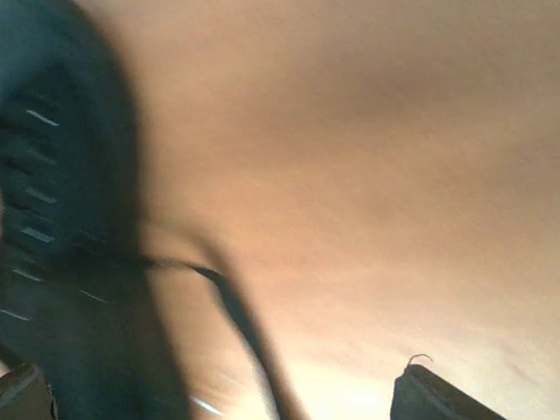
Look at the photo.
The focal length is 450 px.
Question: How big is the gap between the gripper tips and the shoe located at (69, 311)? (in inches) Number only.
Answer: 4.2

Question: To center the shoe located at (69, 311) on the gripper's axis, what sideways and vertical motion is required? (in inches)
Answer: left: 2.5 and down: 1.5

